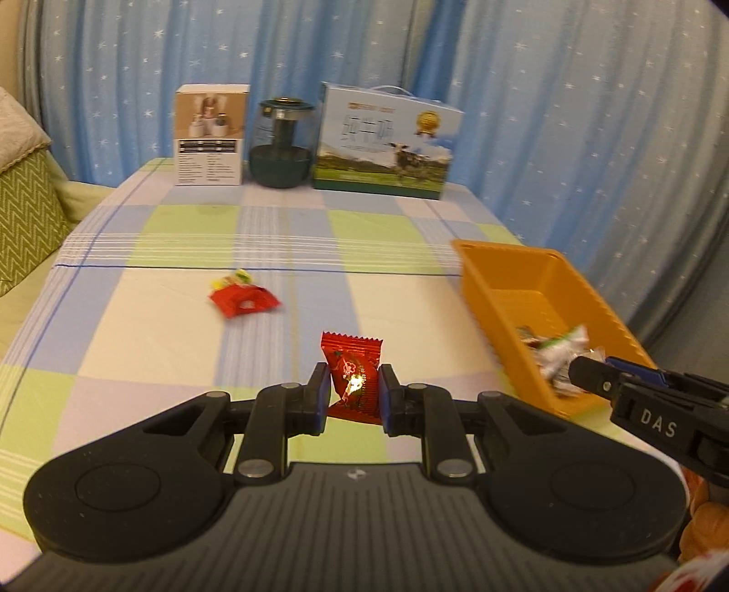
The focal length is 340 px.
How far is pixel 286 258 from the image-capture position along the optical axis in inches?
17.62

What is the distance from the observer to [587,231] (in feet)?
3.107

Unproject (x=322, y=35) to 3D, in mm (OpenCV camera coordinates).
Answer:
(-86, -661, 710)

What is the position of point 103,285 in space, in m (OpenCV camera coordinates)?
(-0.313, -0.003, 0.338)

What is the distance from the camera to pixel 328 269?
1.454 ft

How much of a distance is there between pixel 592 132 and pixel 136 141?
143.0 centimetres

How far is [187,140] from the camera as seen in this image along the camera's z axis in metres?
0.522

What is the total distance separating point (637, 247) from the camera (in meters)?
0.850

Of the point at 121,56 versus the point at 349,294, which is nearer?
the point at 349,294

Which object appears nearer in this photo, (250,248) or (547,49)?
(250,248)

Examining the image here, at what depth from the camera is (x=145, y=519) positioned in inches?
1.56

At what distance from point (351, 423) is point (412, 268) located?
0.861 ft

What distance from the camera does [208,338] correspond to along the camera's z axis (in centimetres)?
32.0

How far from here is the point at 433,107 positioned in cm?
57.7

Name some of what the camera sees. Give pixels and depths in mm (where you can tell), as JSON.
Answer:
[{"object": "small yellow candy", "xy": [233, 278], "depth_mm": 381}, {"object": "dark green jar", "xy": [283, 145], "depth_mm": 594}, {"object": "red snack packet", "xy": [353, 376], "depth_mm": 147}, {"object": "cow", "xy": [411, 161], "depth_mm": 642}, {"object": "green cushion", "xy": [23, 214]}, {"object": "white box", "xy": [212, 136], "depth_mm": 532}]

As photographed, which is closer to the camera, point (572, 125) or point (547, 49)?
point (547, 49)

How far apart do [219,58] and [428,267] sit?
0.804 m

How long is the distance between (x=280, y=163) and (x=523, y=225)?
0.722 metres
